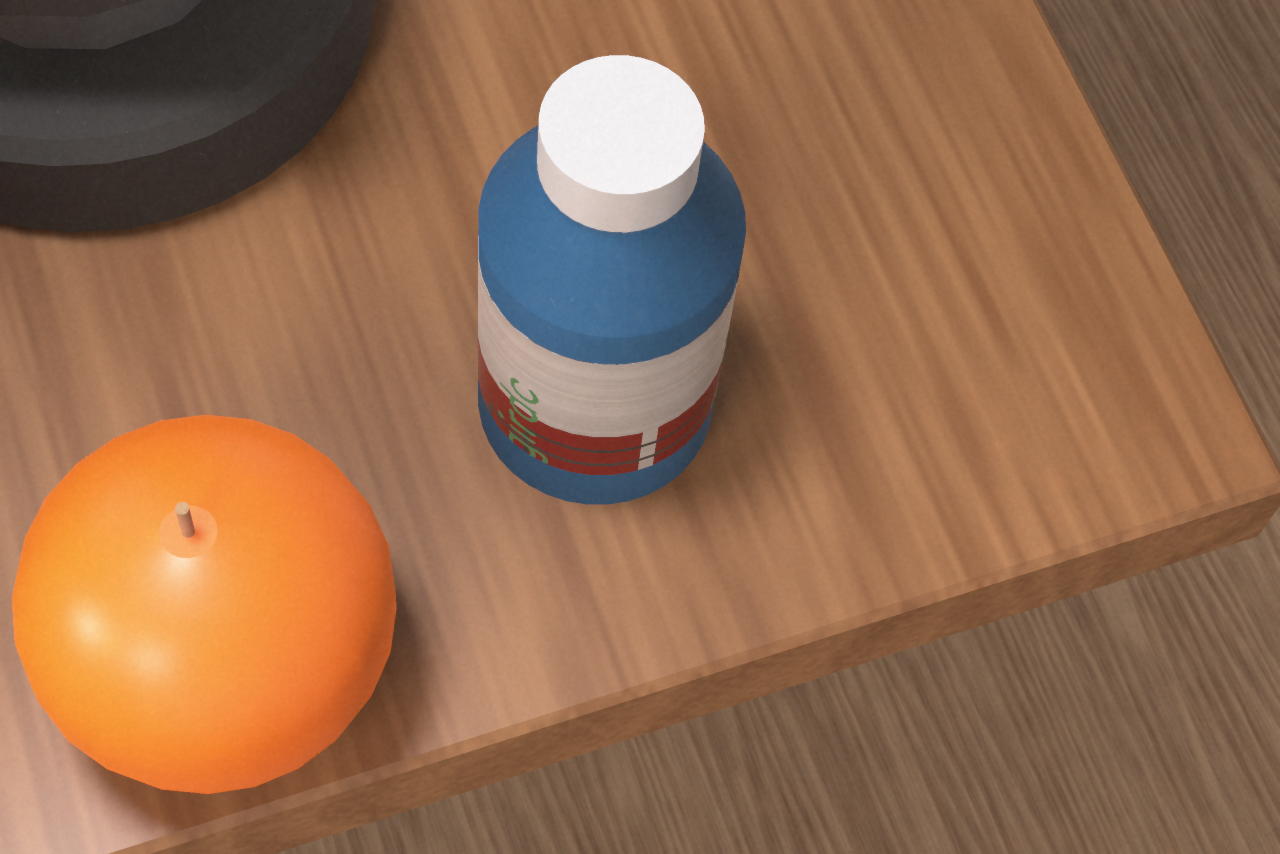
Camera-wise, pixel [568, 487] or pixel [62, 630], which is closer?
Answer: Going with pixel [62, 630].
depth of the bottle located at [606, 285]
In centimeters, please.
Answer: It's roughly 44.3cm from the lens.
Work out how far pixel [690, 255] is from the camera's viewpoint. In centimeters, please.
Answer: Roughly 44.6cm.
Length of the straight line joining pixel [690, 255] and the bottle located at [606, 285]? In centimeters, please.
Answer: Roughly 1.7cm.
Quick check: how far is pixel [469, 318] from pixel [568, 487]? In centimeters, please.
Answer: That's roughly 5.0cm.
Tell me: pixel [469, 318] or pixel [722, 295], which is nearer the camera?
Answer: Going with pixel [722, 295].
What's the distance from my viewpoint to pixel [645, 292]? In centimeters, please.
Answer: Roughly 44.4cm from the viewpoint.
What distance separates pixel [593, 734] from the camera? In centimeters, please.
Answer: It's about 50.9cm away.
